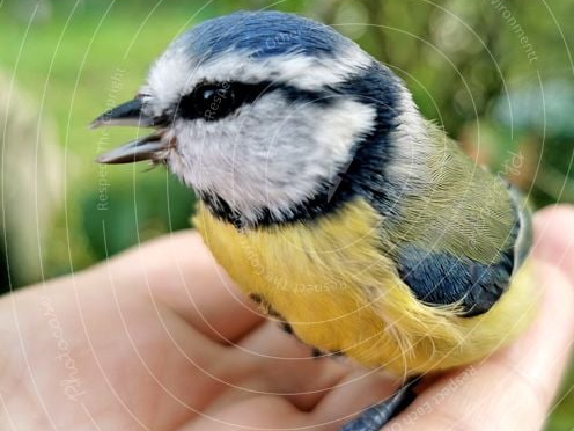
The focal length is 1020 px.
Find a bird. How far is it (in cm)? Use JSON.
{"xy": [337, 202], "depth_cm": 10.6}
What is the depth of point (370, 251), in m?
0.106
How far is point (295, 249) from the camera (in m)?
0.106
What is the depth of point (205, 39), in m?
0.100
